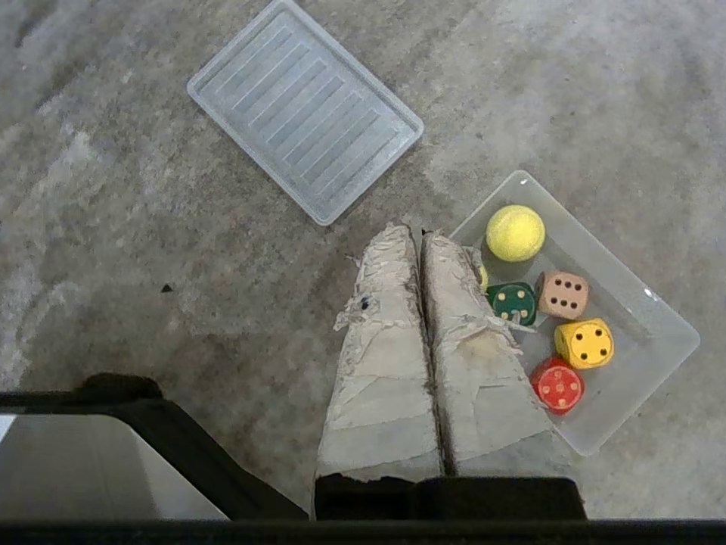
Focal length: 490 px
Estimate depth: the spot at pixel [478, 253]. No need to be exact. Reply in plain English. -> 0.58 meters, roughly.
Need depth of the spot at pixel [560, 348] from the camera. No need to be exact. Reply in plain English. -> 0.54 meters, roughly.
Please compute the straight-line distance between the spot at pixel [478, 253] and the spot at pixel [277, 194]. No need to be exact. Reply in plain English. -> Just about 0.26 meters.
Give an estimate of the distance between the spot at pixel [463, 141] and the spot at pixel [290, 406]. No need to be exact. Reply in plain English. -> Looks like 0.39 meters.
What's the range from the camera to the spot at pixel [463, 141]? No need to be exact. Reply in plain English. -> It's roughly 0.61 meters from the lens.
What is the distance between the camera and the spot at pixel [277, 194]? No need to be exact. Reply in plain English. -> About 0.62 meters.
